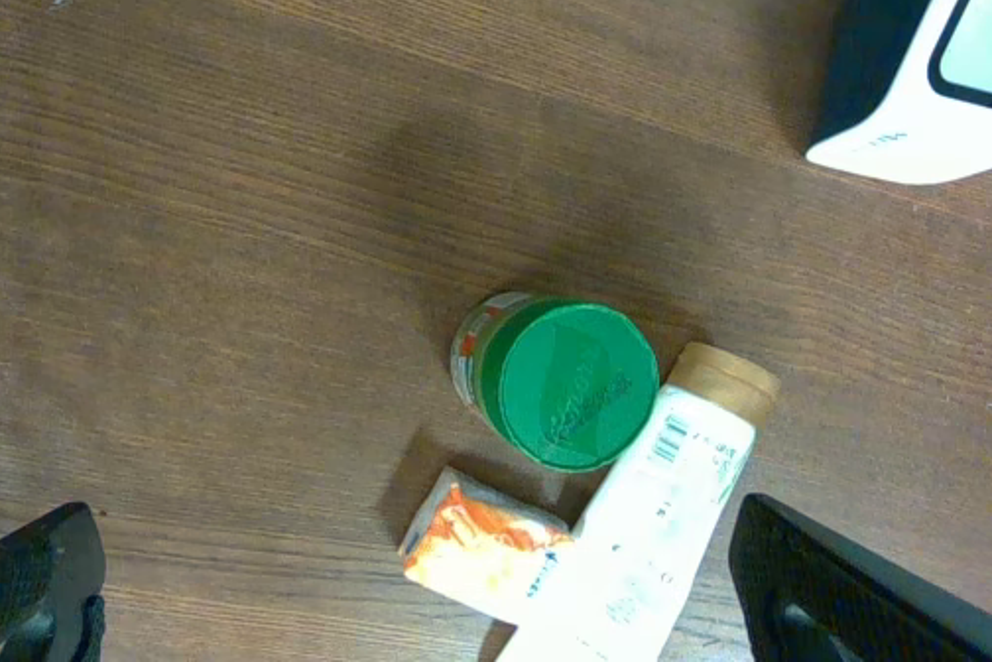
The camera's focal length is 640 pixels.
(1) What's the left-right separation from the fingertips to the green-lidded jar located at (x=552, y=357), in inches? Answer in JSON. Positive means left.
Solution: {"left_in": -2}
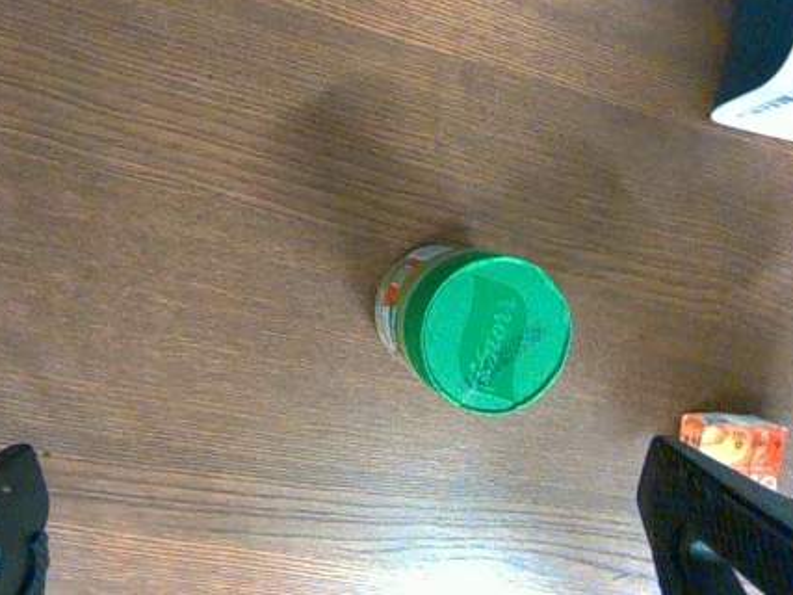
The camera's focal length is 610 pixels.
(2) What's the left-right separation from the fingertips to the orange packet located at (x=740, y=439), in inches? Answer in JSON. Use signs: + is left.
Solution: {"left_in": -9}
